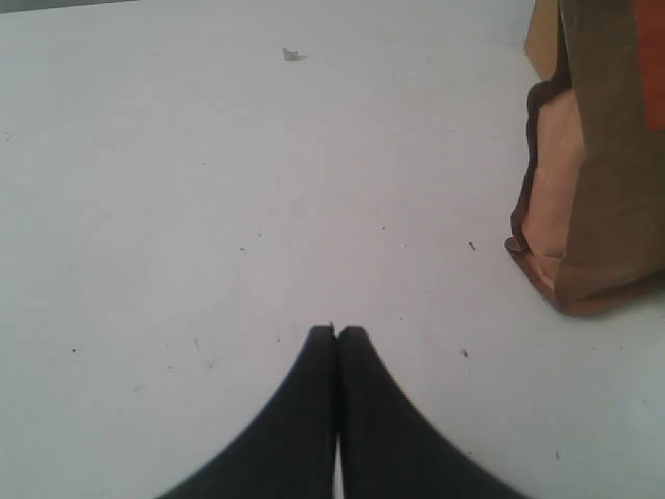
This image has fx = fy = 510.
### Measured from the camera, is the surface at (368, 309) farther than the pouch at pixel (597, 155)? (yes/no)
Yes.

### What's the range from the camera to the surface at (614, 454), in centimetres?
The camera is 20.7 centimetres from the surface at (614, 454).

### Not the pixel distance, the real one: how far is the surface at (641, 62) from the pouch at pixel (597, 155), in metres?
Close to 0.038 metres.

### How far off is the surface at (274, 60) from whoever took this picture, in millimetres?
I'd say 502 millimetres.

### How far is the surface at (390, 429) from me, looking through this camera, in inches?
About 3.0 inches.

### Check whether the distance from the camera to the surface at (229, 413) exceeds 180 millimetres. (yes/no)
Yes.

